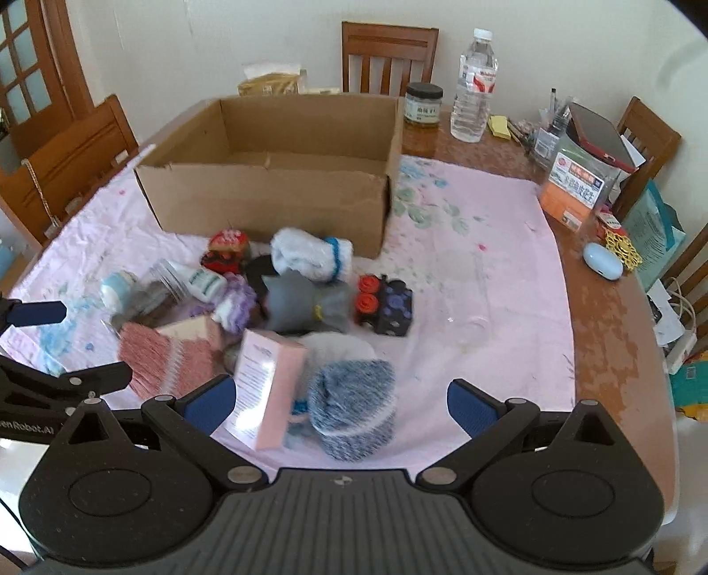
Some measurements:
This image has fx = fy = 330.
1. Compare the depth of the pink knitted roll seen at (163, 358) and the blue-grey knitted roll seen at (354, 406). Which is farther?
Between the pink knitted roll seen at (163, 358) and the blue-grey knitted roll seen at (354, 406), the greater distance from the camera belongs to the pink knitted roll.
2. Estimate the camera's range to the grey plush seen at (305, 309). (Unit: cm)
The z-distance from the camera to the grey plush seen at (305, 309) is 26.6 centimetres.
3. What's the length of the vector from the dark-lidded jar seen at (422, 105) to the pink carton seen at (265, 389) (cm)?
In the real scene, the dark-lidded jar seen at (422, 105) and the pink carton seen at (265, 389) are separated by 55.8 centimetres, point to point.
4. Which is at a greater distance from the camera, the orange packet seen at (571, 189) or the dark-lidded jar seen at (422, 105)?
Given the orange packet seen at (571, 189) and the dark-lidded jar seen at (422, 105), the farther one from the lens is the dark-lidded jar.
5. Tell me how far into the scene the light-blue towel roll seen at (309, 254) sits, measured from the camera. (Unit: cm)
From where the picture was taken, the light-blue towel roll seen at (309, 254) is about 27.7 centimetres away.
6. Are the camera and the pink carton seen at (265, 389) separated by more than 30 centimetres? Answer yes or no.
No
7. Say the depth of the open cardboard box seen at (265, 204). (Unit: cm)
The open cardboard box seen at (265, 204) lies at roughly 30.8 centimetres from the camera.
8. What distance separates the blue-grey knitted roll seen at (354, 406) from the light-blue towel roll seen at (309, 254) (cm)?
Going straight from the blue-grey knitted roll seen at (354, 406) to the light-blue towel roll seen at (309, 254) covers 13.9 centimetres.
